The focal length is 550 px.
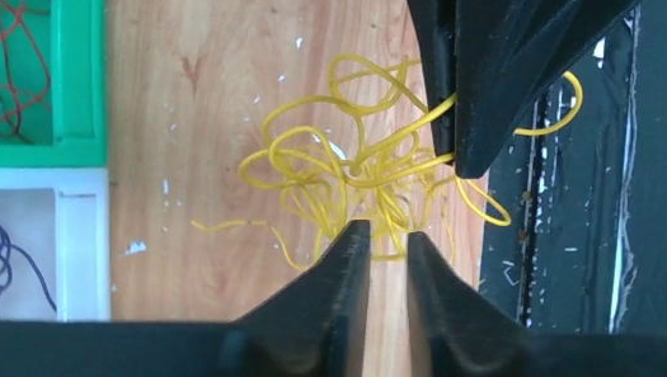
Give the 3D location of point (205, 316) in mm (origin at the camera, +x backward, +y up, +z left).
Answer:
(-362, -82, 81)

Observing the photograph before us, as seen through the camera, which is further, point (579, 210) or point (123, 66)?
point (579, 210)

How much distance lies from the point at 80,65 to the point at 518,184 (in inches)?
11.31

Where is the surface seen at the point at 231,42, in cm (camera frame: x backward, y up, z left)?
(-35.8, 9.4, 6.4)

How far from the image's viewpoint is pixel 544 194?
37.7 cm

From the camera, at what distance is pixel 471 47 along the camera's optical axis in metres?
0.110

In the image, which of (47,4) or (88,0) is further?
(47,4)

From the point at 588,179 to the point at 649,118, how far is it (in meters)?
0.065

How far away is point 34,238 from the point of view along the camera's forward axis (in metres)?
0.351

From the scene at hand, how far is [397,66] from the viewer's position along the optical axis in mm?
350

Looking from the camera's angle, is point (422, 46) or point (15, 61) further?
point (15, 61)

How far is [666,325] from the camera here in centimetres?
38.0

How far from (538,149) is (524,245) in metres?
0.070

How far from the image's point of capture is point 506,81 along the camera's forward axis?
11.9 centimetres

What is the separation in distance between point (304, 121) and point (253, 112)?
0.033 meters

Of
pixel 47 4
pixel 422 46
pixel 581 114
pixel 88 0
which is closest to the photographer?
pixel 422 46

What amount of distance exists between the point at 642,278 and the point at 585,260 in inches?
1.80

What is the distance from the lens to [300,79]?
36.2cm

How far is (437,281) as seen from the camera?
4.03 inches

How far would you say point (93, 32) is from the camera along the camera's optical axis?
32.0 cm

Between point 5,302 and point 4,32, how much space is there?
0.162 m

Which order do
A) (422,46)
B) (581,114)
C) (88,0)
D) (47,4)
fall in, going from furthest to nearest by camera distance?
(581,114), (47,4), (88,0), (422,46)

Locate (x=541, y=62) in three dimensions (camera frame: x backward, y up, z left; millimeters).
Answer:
(-128, 31, -51)
